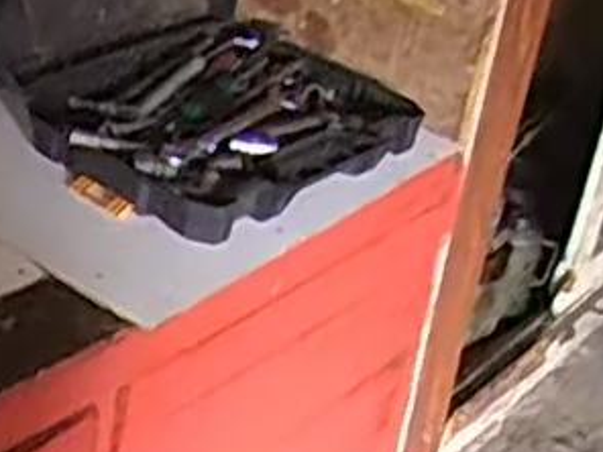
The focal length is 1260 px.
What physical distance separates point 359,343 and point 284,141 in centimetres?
37.1

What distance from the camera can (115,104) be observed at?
1.498m

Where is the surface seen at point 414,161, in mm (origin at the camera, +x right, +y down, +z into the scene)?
(134, -79, 1580)

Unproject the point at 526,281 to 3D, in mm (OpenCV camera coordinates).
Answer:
(382, 96, 2291)

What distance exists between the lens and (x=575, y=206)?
233.5 cm

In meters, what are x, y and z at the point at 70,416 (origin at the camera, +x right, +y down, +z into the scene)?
(-0.221, 0.183, 1.197)

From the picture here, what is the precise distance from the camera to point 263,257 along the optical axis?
146.9 centimetres

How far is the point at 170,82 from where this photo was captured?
1.528 meters

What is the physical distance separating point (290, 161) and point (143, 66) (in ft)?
0.732

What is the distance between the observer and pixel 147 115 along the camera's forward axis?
1.502 meters

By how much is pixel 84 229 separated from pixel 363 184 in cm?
33.7

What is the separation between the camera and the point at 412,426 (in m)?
1.954

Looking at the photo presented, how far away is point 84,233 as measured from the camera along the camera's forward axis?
4.585ft

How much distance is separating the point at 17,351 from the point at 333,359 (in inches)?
24.67

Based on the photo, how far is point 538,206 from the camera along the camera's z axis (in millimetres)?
2291

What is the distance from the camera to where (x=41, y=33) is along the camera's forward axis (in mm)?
1490
